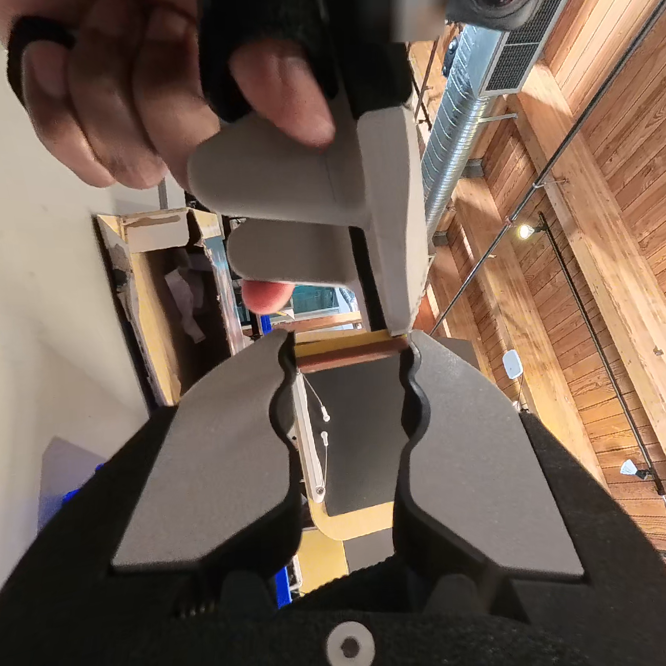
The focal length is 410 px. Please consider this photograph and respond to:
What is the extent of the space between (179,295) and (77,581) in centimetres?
58.8

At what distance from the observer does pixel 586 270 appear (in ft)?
8.920

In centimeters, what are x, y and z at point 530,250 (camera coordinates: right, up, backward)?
(186.3, 74.6, -383.0)

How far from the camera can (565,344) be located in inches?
140.15

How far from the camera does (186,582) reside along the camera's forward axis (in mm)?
59

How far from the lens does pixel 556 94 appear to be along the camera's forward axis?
317.3 centimetres

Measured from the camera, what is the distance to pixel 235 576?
5.8 centimetres

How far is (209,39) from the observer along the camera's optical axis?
0.109m

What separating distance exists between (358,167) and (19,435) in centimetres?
23.0

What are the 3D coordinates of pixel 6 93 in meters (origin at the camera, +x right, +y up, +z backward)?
(-0.211, 0.154, -0.293)

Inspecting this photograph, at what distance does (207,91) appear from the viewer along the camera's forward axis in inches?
4.49

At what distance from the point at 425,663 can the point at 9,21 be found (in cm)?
19.9

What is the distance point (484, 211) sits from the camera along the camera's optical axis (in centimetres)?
424.2
